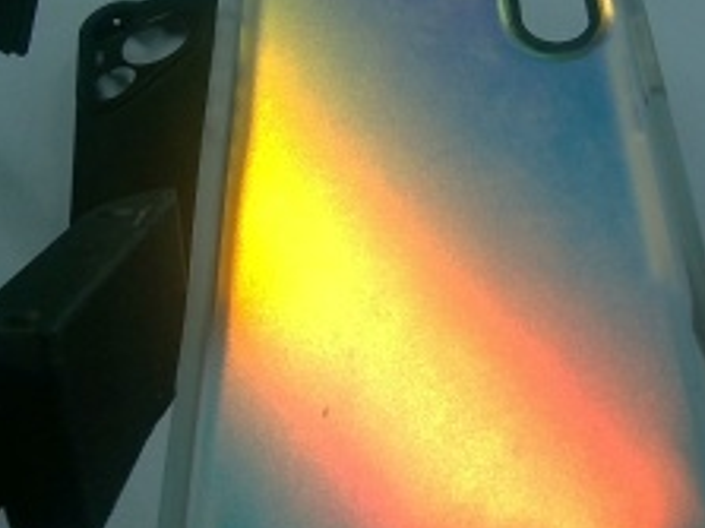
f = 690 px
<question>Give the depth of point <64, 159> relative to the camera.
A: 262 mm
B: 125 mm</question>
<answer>A</answer>
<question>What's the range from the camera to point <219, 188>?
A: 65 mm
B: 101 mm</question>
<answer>B</answer>
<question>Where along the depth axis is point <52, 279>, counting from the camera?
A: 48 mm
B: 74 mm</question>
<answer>B</answer>
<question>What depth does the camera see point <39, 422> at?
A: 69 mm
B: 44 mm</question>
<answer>A</answer>
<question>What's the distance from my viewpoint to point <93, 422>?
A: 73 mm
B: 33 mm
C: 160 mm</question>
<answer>A</answer>
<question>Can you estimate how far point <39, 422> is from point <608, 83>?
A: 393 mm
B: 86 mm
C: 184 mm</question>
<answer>B</answer>
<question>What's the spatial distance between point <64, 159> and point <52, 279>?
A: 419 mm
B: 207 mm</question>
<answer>B</answer>
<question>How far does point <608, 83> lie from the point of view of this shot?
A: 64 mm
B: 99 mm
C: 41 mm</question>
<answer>B</answer>
